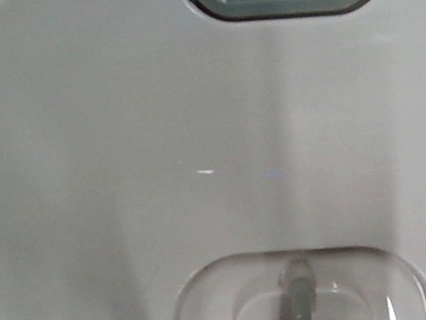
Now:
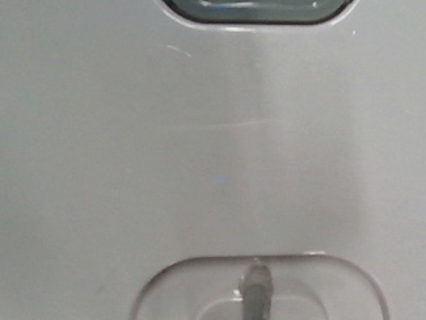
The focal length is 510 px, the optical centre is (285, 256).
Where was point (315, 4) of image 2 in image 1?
moved
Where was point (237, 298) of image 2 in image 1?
moved
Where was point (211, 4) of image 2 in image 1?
moved
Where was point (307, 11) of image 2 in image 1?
moved
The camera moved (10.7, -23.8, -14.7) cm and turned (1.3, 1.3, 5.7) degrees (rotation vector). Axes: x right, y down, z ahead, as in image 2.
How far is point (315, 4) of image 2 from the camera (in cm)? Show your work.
In image 1: it moved, so can't triangulate
Estimated depth ≈ 14.9 cm
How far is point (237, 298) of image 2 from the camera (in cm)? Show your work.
In image 1: it moved, so can't triangulate
Estimated depth ≈ 16.8 cm
